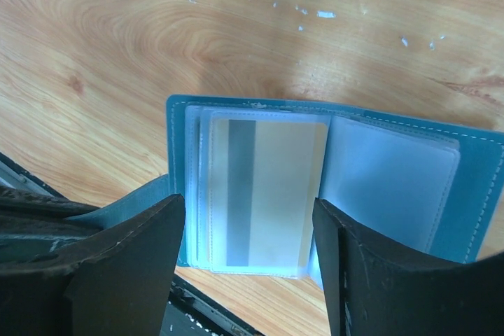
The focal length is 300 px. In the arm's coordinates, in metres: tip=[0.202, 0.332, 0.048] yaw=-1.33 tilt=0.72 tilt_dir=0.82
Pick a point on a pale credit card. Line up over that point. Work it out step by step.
Pale credit card: pixel (274, 183)
Going straight down, the gripper lands at: (252, 198)
Offset right in the image ~ 0.009 m
Offset up in the image ~ 0.007 m
Image right, in the arm's axes = (cos(yaw), sin(yaw)) = (cos(-1.33), sin(-1.33)) = (0.238, -0.971)
Image up, in the arm's axes = (-sin(yaw), cos(yaw)) = (0.971, 0.238)
Move = offset right * image right + offset up * image up = 0.009 * (0.238, -0.971) + 0.007 * (0.971, 0.238) = (0.009, -0.007) m
Target = tip + move = (0.202, 0.332) + (0.009, -0.007) = (0.211, 0.325) m
Distance to move = sqrt(0.009**2 + (-0.007)**2) = 0.011 m
Lined up to begin with (within 0.02 m)? 0.011 < 0.02, so yes
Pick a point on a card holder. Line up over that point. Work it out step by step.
Card holder: pixel (485, 183)
Going straight down, the gripper lands at: (252, 198)
Offset right in the image ~ 0.100 m
Offset up in the image ~ 0.014 m
Image right, in the arm's axes = (cos(yaw), sin(yaw)) = (cos(-1.33), sin(-1.33)) = (0.238, -0.971)
Image up, in the arm's axes = (-sin(yaw), cos(yaw)) = (0.971, 0.238)
Move = offset right * image right + offset up * image up = 0.100 * (0.238, -0.971) + 0.014 * (0.971, 0.238) = (0.037, -0.094) m
Target = tip + move = (0.202, 0.332) + (0.037, -0.094) = (0.239, 0.238) m
Distance to move = sqrt(0.037**2 + (-0.094)**2) = 0.101 m
Lined up to begin with (within 0.02 m)? 0.101 >= 0.02, so no
